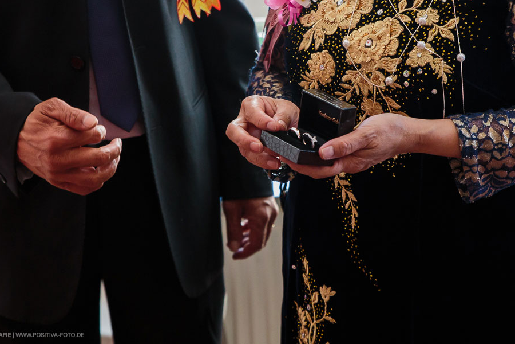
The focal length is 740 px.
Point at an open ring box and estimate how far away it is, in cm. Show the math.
Location: (315, 124)
Edges: (276, 153), (347, 102)
Apparent size = sqrt((347 - 276)**2 + (153 - 102)**2) = 87 px
True size ~ 9.0 cm
Distance = focal length * true size / apparent size = 740 * 9.0 / 87 = 76.6 cm
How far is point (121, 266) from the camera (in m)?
0.99
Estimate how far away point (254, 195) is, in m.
1.06
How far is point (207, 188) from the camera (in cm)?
103.8
